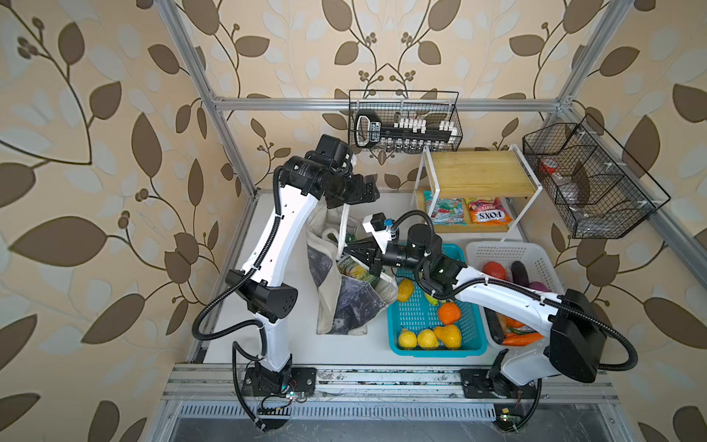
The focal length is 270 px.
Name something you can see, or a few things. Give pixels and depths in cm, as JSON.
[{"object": "orange fruit", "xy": [449, 313], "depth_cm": 82.1}, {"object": "red tomato", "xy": [494, 267], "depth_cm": 93.6}, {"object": "white wire shelf rack", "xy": [460, 188], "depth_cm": 77.6}, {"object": "black tool set in basket", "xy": [406, 136], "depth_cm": 85.2}, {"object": "teal candy bag lower shelf", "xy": [446, 211], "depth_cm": 91.0}, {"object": "yellow pear", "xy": [450, 335], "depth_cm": 78.1}]
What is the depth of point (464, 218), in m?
0.912
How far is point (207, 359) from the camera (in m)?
0.800
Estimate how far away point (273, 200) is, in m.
1.208
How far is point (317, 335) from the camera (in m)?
0.844
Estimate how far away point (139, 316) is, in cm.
66.4
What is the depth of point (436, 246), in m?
0.555
